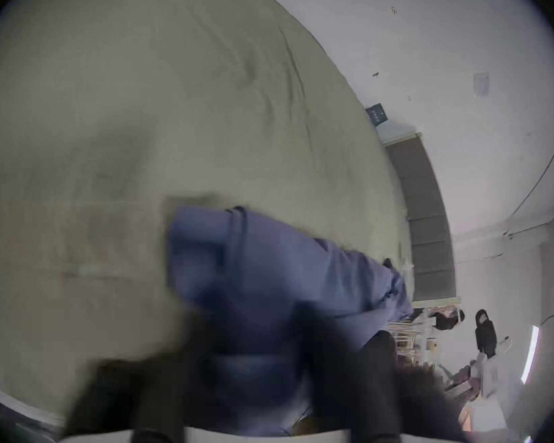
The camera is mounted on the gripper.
<question>Checking: how far is the point at x=306, y=78 from my camera right now? Round it.</question>
<answer>around 29 cm</answer>
<question>Out of the point at x=256, y=201 and the point at x=131, y=201, which is closer in?</question>
<answer>the point at x=131, y=201</answer>
<question>From this vantage point, how far off is the point at x=346, y=150? Round it.</question>
<answer>around 36 cm</answer>
<question>Say the depth of the point at x=431, y=150. Round it.</question>
<answer>around 129 cm</answer>
<question>Where along the depth axis is the point at x=116, y=175, counting from the camera? Round it.</question>
<answer>around 7 cm</answer>
<question>Looking at this photo, what's the depth of the point at x=189, y=266? Round it.</question>
<answer>around 7 cm</answer>
